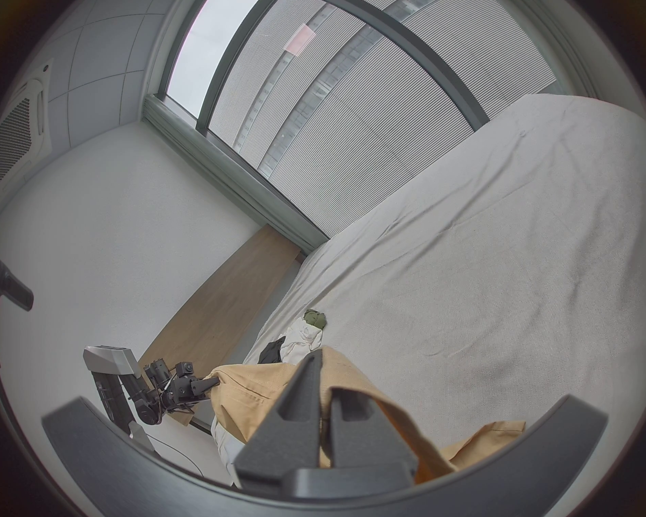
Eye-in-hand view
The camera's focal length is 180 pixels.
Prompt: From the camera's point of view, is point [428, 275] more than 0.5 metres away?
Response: No.

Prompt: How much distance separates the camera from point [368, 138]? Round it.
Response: About 1.0 metres.

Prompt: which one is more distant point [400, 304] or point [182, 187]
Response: Point [182, 187].

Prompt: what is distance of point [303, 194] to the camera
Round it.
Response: About 1.4 metres.

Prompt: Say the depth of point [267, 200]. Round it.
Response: About 1.3 metres.

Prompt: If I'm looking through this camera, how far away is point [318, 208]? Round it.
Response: About 1.4 metres.

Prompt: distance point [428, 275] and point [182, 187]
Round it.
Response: About 1.8 metres.

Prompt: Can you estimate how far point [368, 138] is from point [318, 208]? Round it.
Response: About 0.7 metres.

